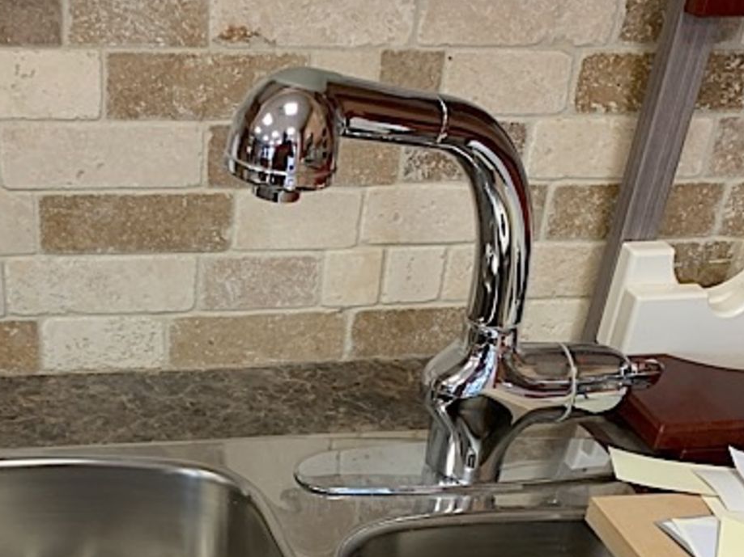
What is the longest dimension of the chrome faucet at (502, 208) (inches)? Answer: 10.3 in.
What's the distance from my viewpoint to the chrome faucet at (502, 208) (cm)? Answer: 103.0 cm.
